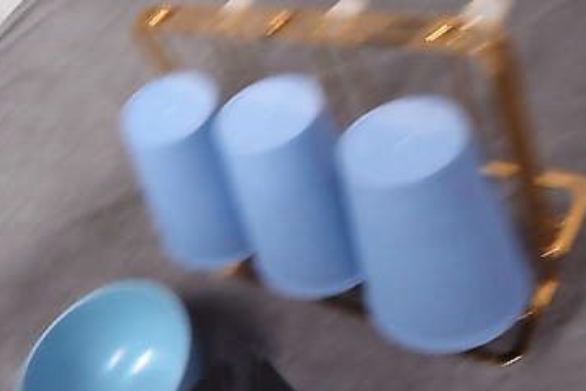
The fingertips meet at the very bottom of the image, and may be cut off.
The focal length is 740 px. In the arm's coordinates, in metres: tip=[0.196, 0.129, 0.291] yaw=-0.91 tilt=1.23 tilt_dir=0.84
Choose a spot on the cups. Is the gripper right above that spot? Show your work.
Cups: at (428, 246)
Spot straight below the gripper: below the picture
Gap right in the picture ~ 0.016 m
Gap up in the picture ~ 0.155 m
Picture right, in the arm's axes = (cos(yaw), sin(yaw)) = (cos(-0.91), sin(-0.91)) = (0.614, -0.790)
Picture up, in the arm's axes = (-sin(yaw), cos(yaw)) = (0.790, 0.614)
Move = gap right * picture right + gap up * picture up = 0.016 * (0.614, -0.790) + 0.155 * (0.790, 0.614) = (0.132, 0.083) m
Target = tip + move = (0.196, 0.129) + (0.132, 0.083) = (0.328, 0.212) m
Distance to move = sqrt(0.132**2 + 0.083**2) = 0.156 m
Lined up (within 0.02 m)? 0.156 >= 0.02, so no
